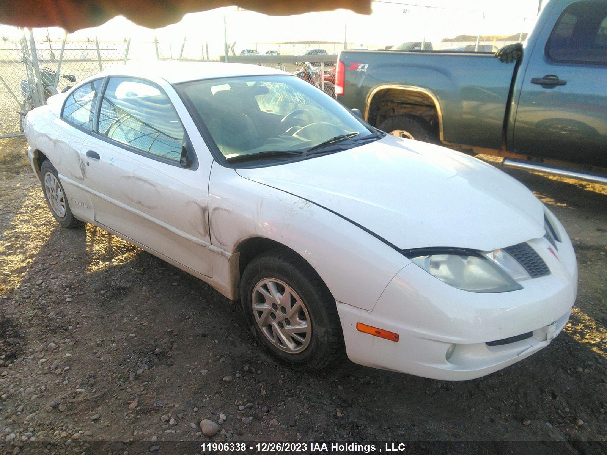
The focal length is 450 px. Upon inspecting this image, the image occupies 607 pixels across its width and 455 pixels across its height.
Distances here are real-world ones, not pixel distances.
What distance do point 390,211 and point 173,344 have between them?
1.54 m

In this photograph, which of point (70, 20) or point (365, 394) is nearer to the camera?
point (70, 20)

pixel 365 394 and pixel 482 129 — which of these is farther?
pixel 482 129

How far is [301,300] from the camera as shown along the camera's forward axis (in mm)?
2221

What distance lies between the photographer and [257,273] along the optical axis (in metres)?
2.40

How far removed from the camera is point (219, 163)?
2543mm

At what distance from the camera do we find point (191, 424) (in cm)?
212

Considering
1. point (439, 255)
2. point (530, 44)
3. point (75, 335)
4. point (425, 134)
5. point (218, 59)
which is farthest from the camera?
point (425, 134)

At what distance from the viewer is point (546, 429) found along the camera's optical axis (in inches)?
81.9

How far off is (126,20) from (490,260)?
1852 millimetres

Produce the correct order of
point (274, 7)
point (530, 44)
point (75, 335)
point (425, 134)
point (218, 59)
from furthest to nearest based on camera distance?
point (425, 134)
point (530, 44)
point (75, 335)
point (218, 59)
point (274, 7)

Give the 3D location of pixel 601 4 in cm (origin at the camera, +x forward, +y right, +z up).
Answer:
(399, 265, 199)

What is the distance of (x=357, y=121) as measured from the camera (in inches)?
135

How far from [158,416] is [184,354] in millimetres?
468

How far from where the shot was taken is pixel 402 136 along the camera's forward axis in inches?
212

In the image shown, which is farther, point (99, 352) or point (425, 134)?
point (425, 134)

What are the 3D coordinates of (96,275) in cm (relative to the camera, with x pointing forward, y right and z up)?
(345, -160, -37)

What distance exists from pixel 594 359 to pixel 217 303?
232cm

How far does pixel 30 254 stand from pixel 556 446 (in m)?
3.96

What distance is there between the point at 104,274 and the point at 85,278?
14cm

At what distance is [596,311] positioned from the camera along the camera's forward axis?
2949 millimetres

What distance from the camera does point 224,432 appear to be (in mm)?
2080

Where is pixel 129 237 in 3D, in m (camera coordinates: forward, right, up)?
(3.21, -1.25, -0.07)
